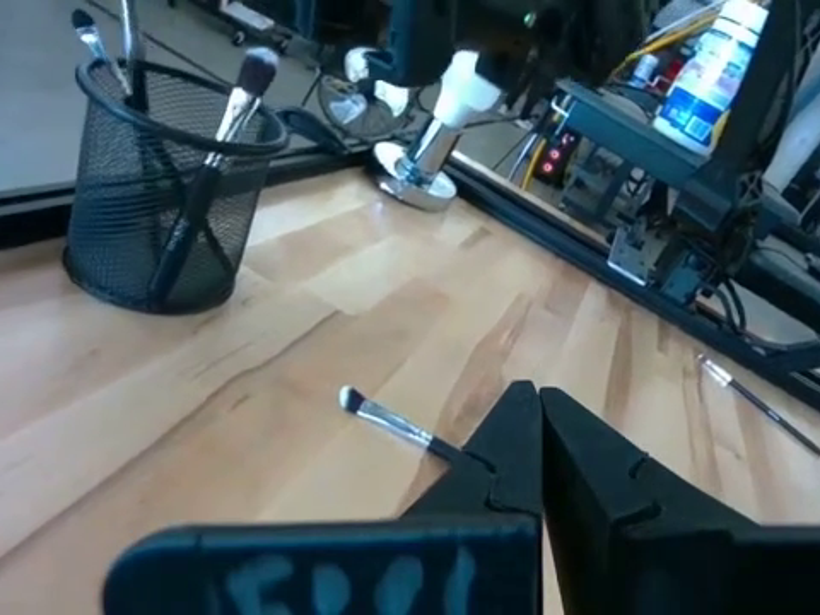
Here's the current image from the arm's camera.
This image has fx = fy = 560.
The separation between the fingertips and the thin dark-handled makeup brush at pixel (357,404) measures 199 millimeters.
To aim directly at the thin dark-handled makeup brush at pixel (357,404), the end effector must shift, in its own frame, down.
